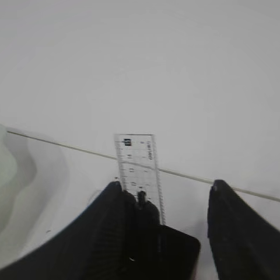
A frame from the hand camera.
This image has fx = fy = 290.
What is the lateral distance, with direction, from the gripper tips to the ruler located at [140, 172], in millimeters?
left by 15 mm
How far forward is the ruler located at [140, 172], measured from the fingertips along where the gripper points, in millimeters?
about 57 mm
